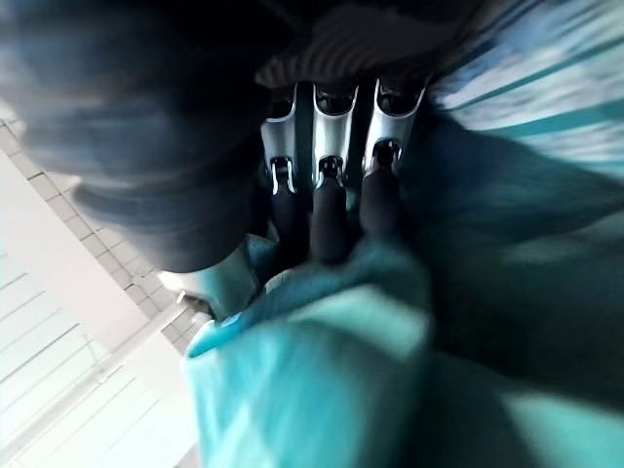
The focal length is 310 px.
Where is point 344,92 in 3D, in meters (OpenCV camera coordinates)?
(0.012, -0.038, 0.075)

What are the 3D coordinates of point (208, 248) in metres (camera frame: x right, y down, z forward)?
(-0.019, 0.000, 0.065)

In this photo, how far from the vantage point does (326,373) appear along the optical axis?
0.201 feet

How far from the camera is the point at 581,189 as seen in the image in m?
0.073

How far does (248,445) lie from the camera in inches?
2.44

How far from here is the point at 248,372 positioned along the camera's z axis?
2.68 inches

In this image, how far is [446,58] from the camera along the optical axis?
7.0 cm

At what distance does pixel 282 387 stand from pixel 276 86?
6.4 cm

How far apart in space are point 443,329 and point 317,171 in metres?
0.062

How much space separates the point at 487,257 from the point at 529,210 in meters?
0.019

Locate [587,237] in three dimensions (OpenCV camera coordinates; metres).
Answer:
(0.071, -0.002, 0.075)

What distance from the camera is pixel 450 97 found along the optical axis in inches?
3.09

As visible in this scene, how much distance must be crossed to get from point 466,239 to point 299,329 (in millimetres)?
52

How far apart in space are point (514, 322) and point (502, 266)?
1.5 cm

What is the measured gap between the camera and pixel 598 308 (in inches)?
2.46

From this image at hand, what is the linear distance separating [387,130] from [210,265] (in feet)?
0.202

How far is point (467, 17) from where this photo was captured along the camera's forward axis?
61 mm

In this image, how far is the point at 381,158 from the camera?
9.9 centimetres
